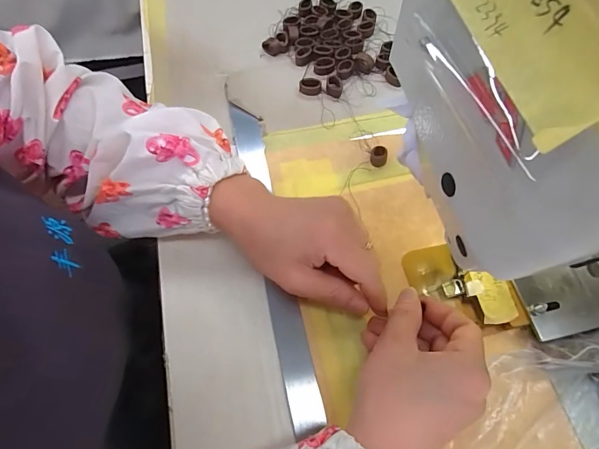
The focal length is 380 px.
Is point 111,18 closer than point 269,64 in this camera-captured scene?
No

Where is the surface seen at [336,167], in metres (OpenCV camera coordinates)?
(0.033, -0.050, 0.334)

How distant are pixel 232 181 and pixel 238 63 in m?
0.18

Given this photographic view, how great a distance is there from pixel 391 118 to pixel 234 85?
0.16 metres

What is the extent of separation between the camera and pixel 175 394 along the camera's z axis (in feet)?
0.85

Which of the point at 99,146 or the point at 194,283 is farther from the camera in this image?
the point at 194,283

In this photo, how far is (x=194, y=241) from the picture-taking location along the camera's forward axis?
0.31 meters

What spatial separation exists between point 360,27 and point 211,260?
0.956 ft

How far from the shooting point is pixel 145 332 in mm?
345

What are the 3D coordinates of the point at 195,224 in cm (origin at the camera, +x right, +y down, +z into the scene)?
(-7.7, 0.0, 28.4)

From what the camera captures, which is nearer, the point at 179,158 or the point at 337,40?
the point at 179,158

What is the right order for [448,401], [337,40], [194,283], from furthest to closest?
[337,40], [194,283], [448,401]

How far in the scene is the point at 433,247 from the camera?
299mm

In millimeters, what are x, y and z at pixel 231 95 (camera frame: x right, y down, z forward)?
(-66, -125, 370)

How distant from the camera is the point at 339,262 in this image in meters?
0.24

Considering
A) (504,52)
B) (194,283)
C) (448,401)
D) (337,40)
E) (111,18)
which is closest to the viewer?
(504,52)

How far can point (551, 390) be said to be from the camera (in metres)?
0.25

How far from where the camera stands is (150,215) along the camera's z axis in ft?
0.94

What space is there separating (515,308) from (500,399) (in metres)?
0.06

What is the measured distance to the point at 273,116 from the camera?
36.0cm

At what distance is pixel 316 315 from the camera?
0.913ft

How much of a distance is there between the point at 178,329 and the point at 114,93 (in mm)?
179

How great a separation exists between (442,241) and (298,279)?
0.13m
